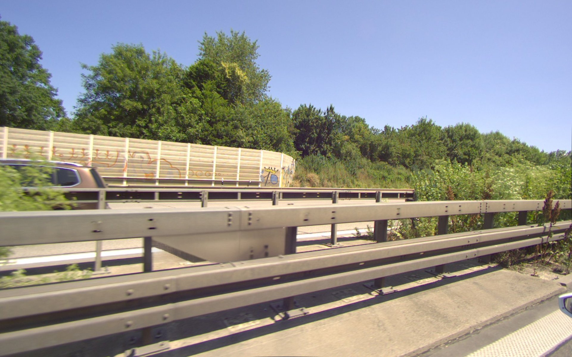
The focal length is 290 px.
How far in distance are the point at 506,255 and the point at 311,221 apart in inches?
170

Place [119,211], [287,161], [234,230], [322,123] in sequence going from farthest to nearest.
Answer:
[322,123], [287,161], [234,230], [119,211]

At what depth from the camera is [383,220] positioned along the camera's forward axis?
3399 millimetres

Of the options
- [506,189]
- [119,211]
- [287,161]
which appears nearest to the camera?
[119,211]

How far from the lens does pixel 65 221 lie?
6.01 feet

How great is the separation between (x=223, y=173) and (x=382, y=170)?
22927mm

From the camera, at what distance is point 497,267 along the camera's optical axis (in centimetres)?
482

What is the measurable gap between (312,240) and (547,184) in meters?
5.79

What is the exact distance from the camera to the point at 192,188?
456 centimetres

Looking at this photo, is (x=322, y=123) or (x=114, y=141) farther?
(x=322, y=123)

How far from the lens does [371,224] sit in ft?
11.9

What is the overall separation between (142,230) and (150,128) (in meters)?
23.7

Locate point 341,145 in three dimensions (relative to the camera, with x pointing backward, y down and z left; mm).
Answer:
(-39048, -4552, -7105)

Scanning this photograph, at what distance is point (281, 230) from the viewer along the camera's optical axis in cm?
287

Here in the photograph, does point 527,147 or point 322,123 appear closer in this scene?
point 322,123

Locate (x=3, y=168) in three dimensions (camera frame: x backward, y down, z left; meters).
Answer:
(-2.20, -0.09, 2.14)

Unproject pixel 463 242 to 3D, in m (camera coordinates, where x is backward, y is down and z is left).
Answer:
(-3.91, 0.80, -2.33)

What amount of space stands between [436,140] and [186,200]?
5314cm

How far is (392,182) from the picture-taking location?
3743 cm

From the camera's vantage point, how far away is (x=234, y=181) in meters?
23.6

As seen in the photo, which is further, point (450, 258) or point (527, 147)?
point (527, 147)

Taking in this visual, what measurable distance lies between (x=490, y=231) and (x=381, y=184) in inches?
1288

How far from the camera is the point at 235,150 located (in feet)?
77.3
